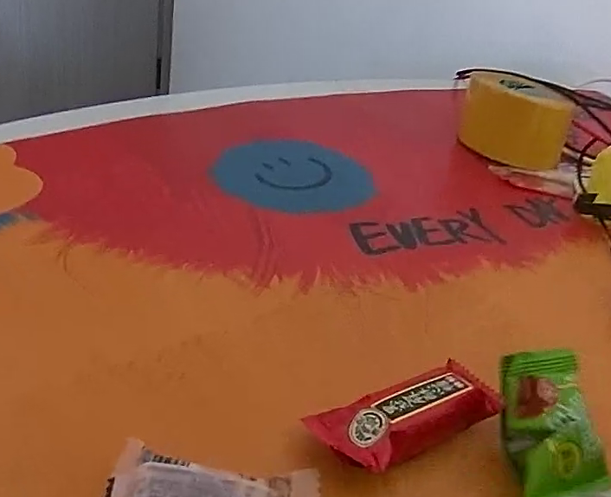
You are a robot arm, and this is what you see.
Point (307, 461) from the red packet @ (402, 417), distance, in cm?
4 centimeters
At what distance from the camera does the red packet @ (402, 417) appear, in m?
0.21 meters
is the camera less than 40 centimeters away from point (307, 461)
yes
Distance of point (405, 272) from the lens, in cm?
31 centimeters
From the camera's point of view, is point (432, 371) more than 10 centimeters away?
yes
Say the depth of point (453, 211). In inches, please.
15 inches
